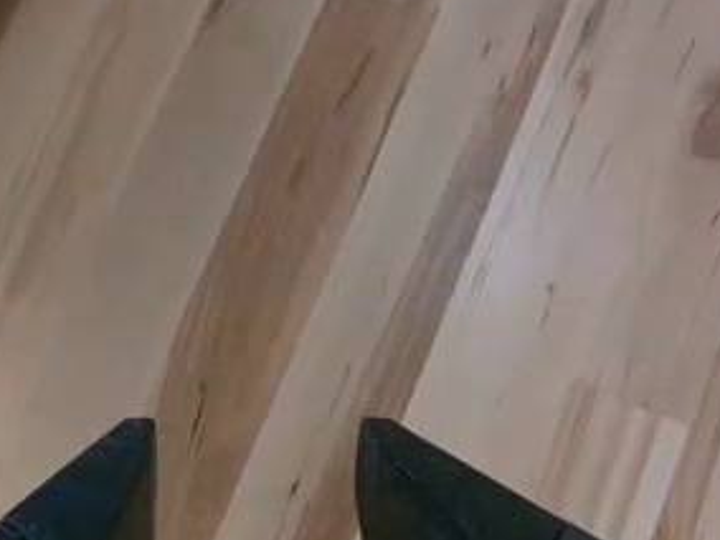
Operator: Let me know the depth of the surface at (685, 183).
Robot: 321mm.
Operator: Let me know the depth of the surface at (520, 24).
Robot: 337mm.
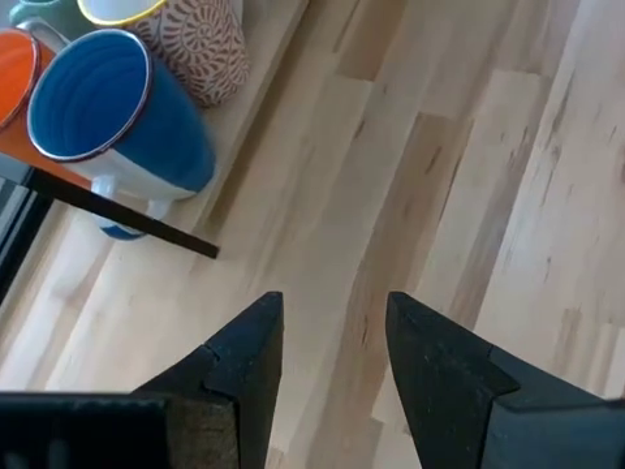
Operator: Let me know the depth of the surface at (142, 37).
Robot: 251mm.
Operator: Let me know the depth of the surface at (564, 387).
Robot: 62mm.
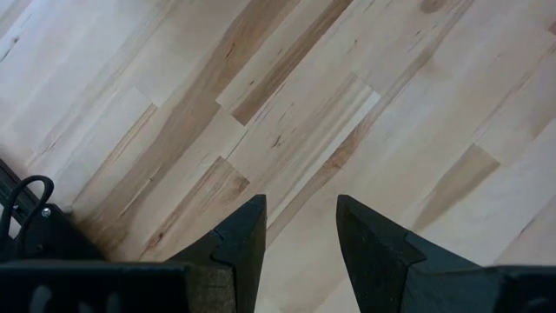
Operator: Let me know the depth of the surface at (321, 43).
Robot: 292mm.
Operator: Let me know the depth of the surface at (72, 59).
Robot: 331mm.
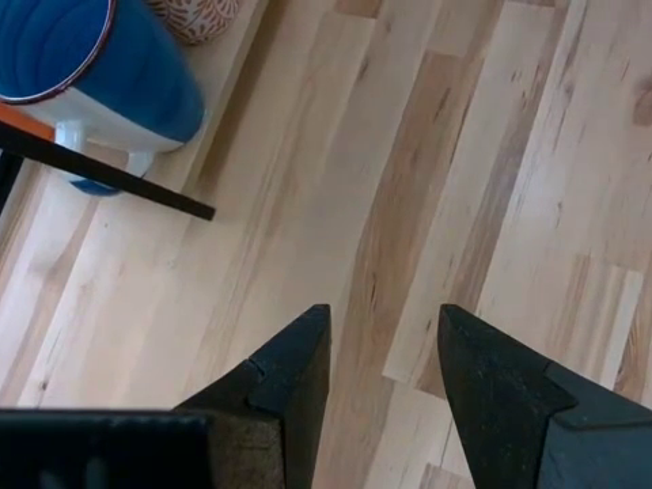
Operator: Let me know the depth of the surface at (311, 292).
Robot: 311mm.
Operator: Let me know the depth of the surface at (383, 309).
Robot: 294mm.
